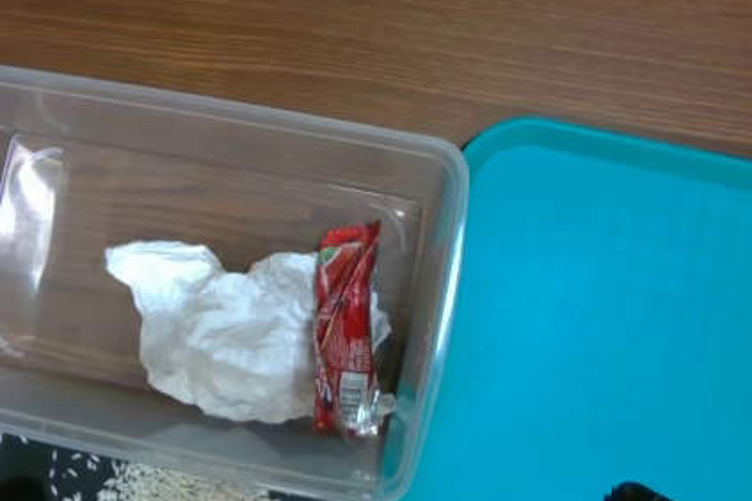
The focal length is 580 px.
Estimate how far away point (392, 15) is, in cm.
38.7
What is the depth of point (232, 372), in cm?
34.5
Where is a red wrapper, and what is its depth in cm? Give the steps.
Position in the image: (349, 246)
Edges: (345, 228), (345, 436)
Size in pixels = 436 - 228 = 208 px
Actual size ≈ 12.8 cm
Distance from the camera = focal length * actual size / size in pixels = 580 * 12.8 / 208 = 35.7 cm
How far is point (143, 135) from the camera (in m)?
0.363
